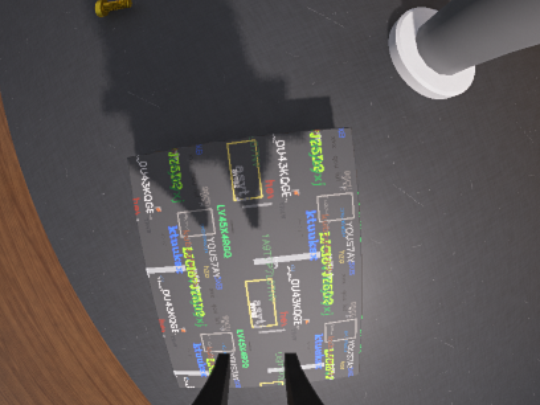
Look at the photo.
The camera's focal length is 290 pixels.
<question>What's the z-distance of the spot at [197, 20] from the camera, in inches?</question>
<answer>9.0 in</answer>
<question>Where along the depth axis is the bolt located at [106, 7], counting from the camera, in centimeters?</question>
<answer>21.2 cm</answer>
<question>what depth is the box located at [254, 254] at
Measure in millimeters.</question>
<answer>203 mm</answer>
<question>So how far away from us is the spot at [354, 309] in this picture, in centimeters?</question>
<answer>20.9 cm</answer>
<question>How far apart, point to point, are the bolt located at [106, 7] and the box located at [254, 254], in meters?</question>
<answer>0.272 m</answer>
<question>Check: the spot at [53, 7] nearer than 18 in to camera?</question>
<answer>yes</answer>
